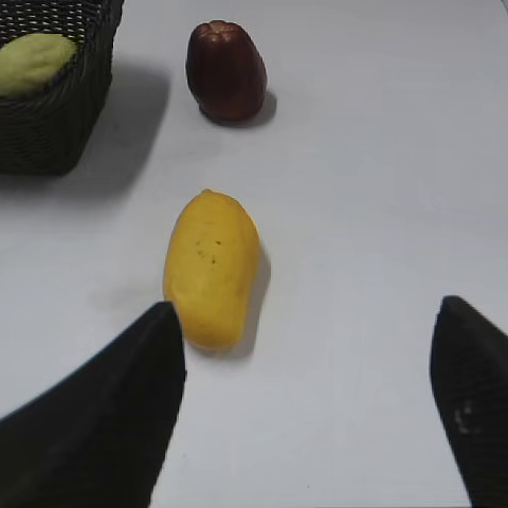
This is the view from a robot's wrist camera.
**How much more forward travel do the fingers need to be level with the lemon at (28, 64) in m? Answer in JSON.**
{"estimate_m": 0.377}

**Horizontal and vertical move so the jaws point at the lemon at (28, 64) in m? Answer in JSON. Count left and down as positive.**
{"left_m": 0.236, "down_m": -0.021}

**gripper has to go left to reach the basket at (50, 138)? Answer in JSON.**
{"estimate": true}

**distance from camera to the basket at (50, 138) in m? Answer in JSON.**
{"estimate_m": 0.409}

